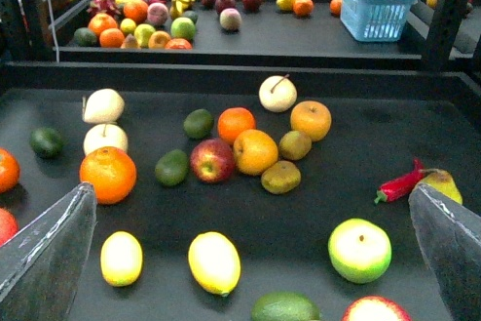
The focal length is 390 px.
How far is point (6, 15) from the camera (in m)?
0.972
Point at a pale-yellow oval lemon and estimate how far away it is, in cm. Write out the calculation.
Position in the image: (214, 262)
Opposite edges: (192, 241), (237, 285)
Apparent span = √((237 − 192)² + (285 − 241)²) = 63 px
Physical span ≈ 8.5 cm
Depth = focal length × physical span / apparent span = 390 × 8.5 / 63 = 52.6 cm
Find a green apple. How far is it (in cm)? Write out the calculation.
Position in the image: (359, 250)
Opposite edges: (345, 278), (373, 223)
Apparent span = √((373 − 345)² + (278 − 223)²) = 62 px
Physical span ≈ 8.5 cm
Depth = focal length × physical span / apparent span = 390 × 8.5 / 62 = 53.5 cm
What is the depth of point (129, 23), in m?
1.435
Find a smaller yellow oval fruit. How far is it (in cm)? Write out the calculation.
Position in the image: (122, 257)
Opposite edges: (121, 231), (121, 287)
Apparent span = 287 − 231 = 56 px
Physical span ≈ 7.5 cm
Depth = focal length × physical span / apparent span = 390 × 7.5 / 56 = 52.2 cm
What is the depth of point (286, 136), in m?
0.797
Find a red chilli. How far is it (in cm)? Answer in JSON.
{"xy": [398, 182], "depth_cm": 68.1}
